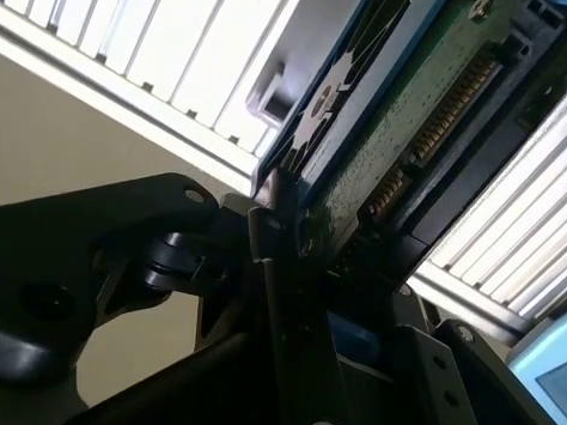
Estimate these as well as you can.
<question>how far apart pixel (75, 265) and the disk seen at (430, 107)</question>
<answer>About 7.8cm.</answer>
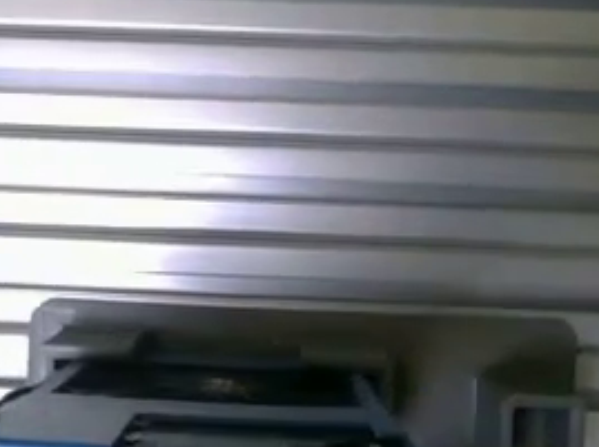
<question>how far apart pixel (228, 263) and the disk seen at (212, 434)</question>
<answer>About 14.0cm.</answer>
